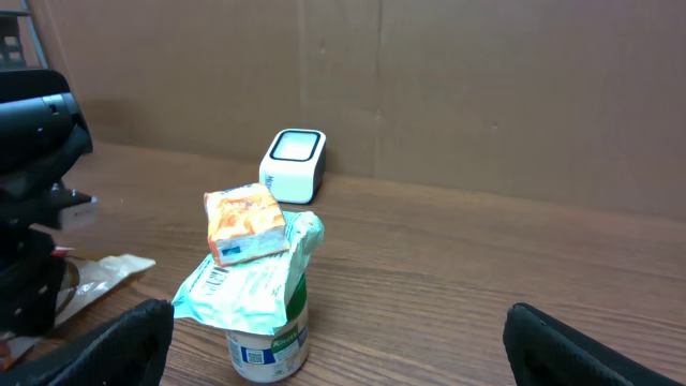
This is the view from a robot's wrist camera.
Planning a pinch grasp on the orange sachet: how wide is it?
52 mm.
How far does the small white pot located at 269,343 sit from the orange sachet located at 244,224?
89 mm.
depth of the orange sachet
244 mm.
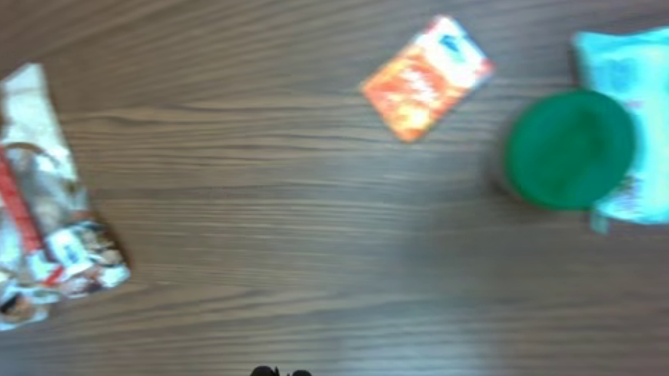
Planning a pinch grasp on the small orange packet located at 428,76: how wide is it?
53 mm.
How far does the pale blue packet located at 668,116 sit from the crumpled snack bag located at 26,194?
499 mm.
depth of the jar
248 mm.
